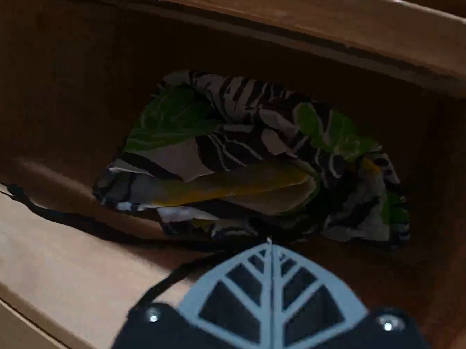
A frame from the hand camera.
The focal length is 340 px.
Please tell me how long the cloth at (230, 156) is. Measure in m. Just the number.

0.221

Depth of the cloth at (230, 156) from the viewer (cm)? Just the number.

25.9

